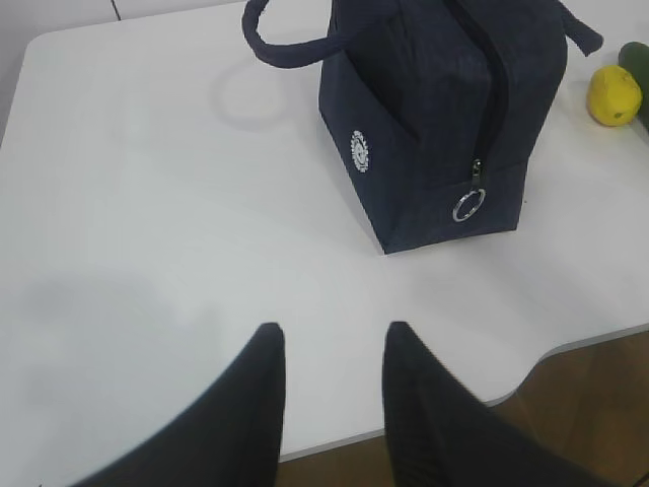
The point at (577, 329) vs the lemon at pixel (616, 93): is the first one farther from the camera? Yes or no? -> No.
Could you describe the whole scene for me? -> A dark navy bag with a zipper and a ring-shaped pull stands on a glossy white table. Something yellow and something dark green sit near the right edge, and two dark gripper fingers reach in from the bottom. A brown floor shows beyond the table's rounded corner.
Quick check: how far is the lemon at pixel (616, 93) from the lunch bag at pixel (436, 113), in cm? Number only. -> 29
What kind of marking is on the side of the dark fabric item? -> It has a small round white emblem printed or stitched on it.
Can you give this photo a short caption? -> Dark bag on a white table
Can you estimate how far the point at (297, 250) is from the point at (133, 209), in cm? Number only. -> 16
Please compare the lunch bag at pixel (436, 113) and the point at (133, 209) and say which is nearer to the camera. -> lunch bag at pixel (436, 113)
